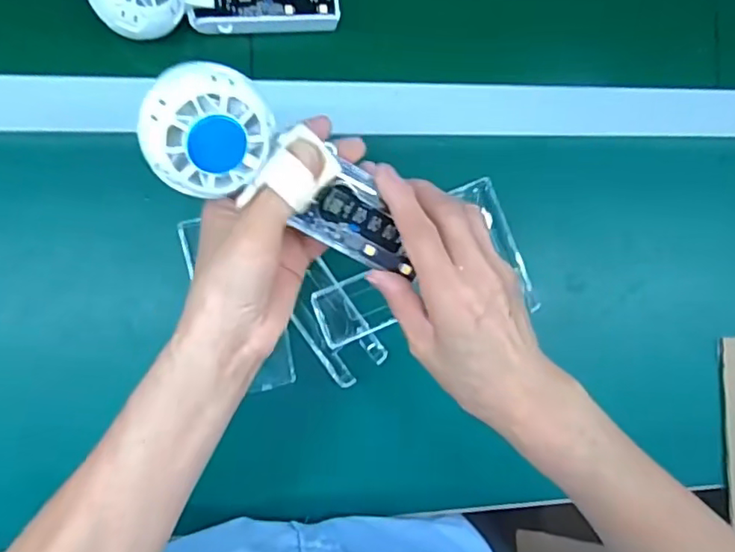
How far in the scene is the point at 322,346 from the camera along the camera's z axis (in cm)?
43.8

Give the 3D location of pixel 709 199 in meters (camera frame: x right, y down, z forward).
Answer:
(0.288, -0.064, 0.488)

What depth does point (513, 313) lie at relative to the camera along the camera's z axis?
12.02 inches

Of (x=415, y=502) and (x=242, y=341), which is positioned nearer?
(x=242, y=341)

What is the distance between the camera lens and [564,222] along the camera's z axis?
47.1cm

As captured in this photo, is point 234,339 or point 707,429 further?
point 707,429

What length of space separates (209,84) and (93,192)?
1.243ft

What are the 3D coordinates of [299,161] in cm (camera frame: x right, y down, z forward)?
(-3.2, -5.5, 27.8)

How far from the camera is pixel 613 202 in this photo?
1.555ft

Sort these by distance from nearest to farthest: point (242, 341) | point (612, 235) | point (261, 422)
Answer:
point (242, 341) < point (261, 422) < point (612, 235)

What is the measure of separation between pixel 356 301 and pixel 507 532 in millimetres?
334

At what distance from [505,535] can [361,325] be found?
319 mm

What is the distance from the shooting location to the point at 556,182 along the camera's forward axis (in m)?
0.465

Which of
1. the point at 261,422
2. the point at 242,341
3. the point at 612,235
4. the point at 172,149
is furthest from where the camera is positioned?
the point at 612,235

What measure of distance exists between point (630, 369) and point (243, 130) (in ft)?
1.249

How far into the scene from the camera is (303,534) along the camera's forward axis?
0.384 metres

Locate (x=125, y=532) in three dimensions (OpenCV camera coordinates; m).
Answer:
(-0.116, 0.123, 0.280)

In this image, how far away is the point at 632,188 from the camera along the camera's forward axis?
0.476 meters

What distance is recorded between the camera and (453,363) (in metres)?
0.301

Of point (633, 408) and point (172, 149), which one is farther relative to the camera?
point (633, 408)

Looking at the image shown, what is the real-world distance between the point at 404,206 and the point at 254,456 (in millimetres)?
234

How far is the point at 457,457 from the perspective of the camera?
0.444m

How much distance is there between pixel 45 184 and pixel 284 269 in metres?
0.358
